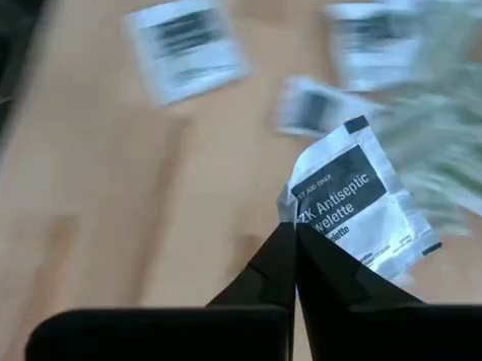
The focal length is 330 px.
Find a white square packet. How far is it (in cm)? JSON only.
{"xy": [192, 60], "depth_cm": 18.7}
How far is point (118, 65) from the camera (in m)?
0.184
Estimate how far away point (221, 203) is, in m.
0.183
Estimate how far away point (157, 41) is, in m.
0.187
